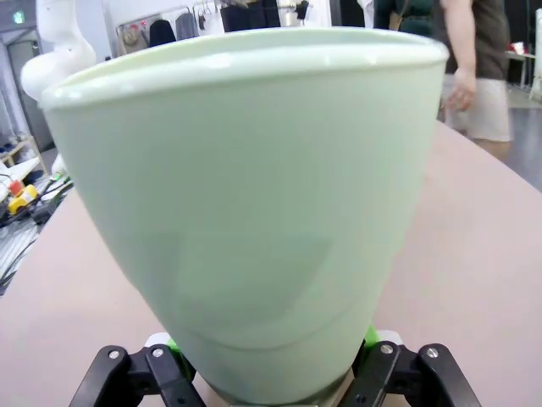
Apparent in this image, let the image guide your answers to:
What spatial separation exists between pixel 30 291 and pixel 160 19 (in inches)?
156.36

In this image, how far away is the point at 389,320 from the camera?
0.568 feet

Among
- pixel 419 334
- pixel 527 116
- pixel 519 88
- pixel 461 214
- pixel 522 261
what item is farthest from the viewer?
pixel 519 88

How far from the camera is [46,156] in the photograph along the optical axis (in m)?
3.77

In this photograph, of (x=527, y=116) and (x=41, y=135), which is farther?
(x=41, y=135)

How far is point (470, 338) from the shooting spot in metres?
0.15

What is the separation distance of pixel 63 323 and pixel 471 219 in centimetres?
36.0

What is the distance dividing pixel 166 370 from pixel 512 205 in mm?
318

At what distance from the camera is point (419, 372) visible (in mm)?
83

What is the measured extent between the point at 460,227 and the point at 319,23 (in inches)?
161.82

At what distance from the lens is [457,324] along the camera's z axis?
0.16 meters

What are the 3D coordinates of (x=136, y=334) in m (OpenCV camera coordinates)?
(-0.094, 0.082, 0.188)

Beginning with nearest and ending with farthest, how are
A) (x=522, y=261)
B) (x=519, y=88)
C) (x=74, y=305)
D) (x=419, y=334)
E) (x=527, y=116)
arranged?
(x=419, y=334) < (x=522, y=261) < (x=74, y=305) < (x=527, y=116) < (x=519, y=88)

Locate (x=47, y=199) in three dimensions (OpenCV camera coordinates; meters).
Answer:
(-0.596, -0.042, 0.655)

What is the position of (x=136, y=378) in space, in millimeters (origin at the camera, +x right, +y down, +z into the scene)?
(-46, 55, 86)

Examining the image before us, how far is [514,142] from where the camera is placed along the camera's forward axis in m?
2.17

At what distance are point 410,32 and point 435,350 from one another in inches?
71.91

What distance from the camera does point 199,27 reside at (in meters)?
3.23

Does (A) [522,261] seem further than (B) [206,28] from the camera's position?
No

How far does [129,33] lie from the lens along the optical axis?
3072 mm

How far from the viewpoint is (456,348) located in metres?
0.15

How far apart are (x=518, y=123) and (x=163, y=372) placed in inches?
152.24

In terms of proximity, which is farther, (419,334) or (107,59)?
(107,59)
